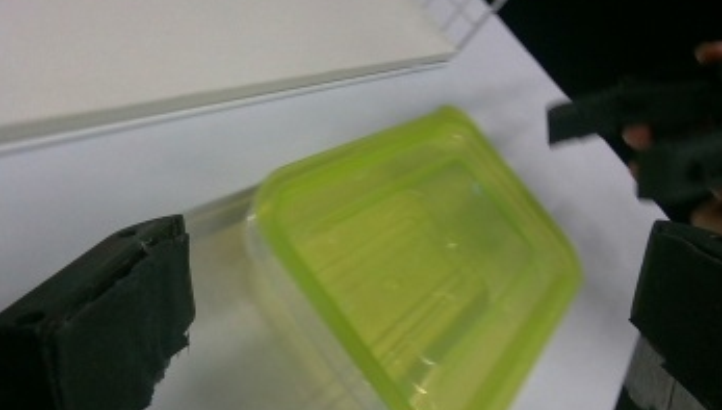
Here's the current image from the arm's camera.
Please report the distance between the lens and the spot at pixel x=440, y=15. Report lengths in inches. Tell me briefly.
Approximately 16.3 inches.
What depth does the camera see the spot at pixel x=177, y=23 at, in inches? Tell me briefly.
Around 8.6 inches.
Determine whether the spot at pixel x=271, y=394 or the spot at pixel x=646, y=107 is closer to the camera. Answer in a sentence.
The spot at pixel x=271, y=394 is closest.
